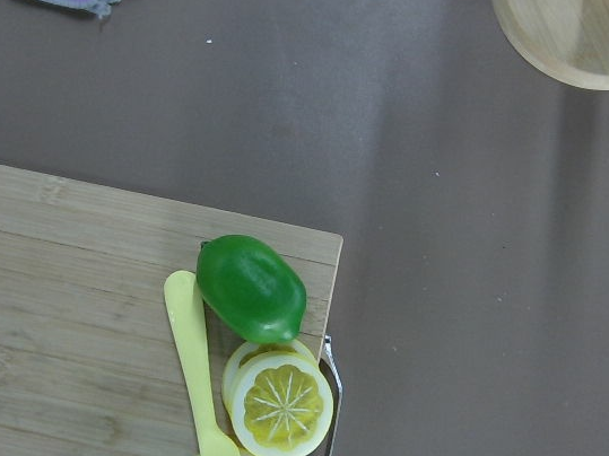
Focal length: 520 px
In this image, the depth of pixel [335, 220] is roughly 34.5cm.
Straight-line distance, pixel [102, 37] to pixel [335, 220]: 20.5cm.
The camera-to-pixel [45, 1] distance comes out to 35.9cm.
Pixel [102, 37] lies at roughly 36.2cm from the camera.
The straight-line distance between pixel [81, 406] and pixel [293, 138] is 21.4cm.
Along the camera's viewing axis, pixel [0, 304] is 31.3cm out.
